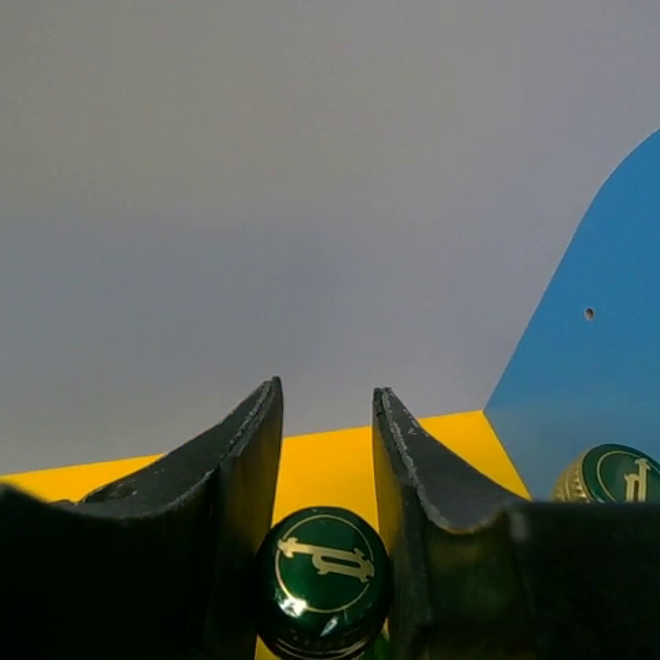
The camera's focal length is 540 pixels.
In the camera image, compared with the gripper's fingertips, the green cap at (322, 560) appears lower.
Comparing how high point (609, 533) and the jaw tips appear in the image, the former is lower.
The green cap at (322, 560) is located 57 millimetres from the end effector's fingertips.
